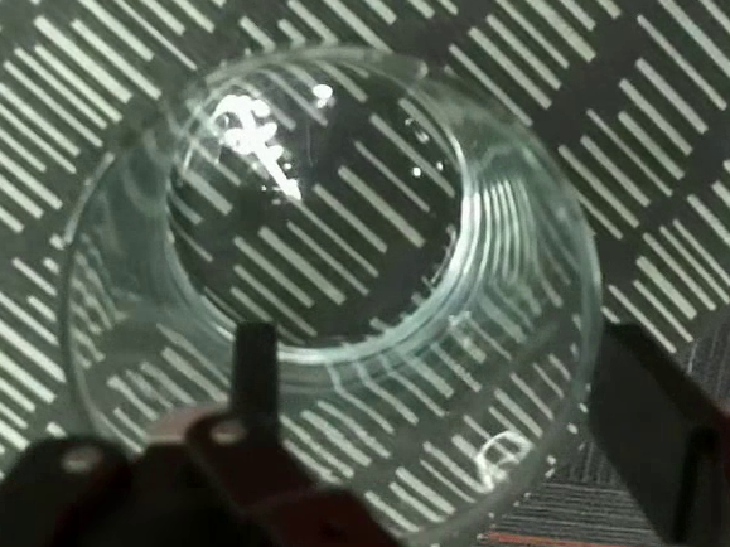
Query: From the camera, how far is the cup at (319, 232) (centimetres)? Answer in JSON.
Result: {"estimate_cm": 21.5}
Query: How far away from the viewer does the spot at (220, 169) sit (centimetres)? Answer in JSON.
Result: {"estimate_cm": 20.9}
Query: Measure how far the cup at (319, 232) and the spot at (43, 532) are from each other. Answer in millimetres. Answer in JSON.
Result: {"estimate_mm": 125}
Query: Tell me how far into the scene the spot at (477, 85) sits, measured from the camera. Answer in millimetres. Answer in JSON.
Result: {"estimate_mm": 214}
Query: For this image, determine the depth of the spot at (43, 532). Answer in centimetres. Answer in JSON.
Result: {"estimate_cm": 9.8}
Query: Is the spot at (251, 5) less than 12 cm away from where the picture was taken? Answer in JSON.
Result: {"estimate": false}
